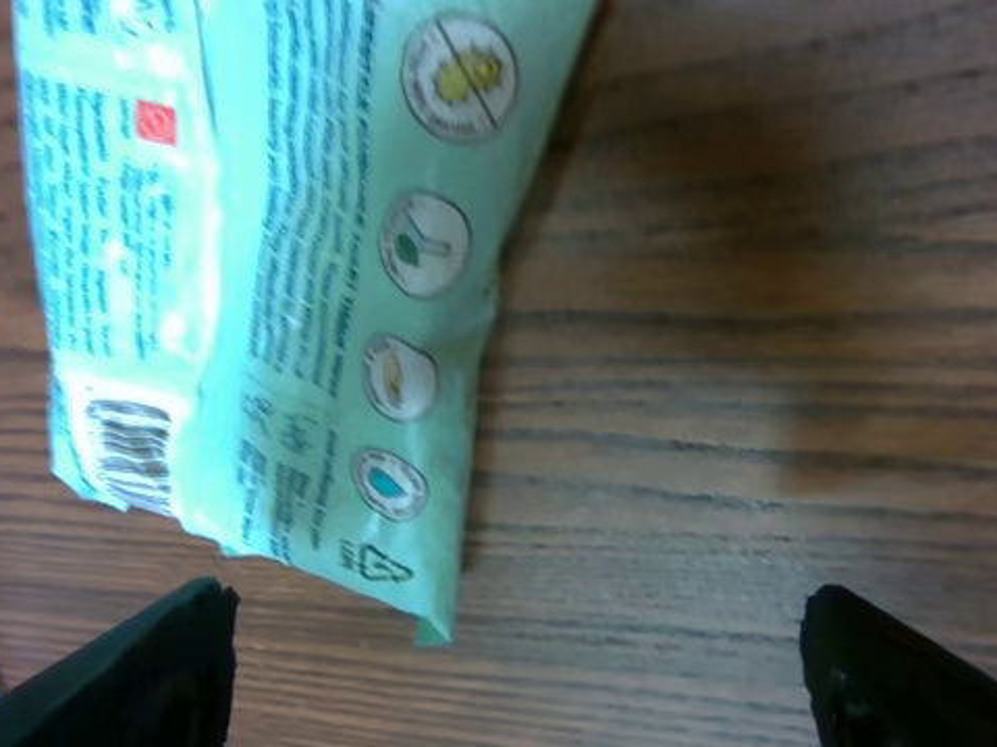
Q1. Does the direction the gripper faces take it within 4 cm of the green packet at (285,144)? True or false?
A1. False.

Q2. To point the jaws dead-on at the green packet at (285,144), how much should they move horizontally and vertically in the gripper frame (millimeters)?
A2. left 32 and up 62

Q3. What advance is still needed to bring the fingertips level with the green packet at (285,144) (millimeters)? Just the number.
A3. 17

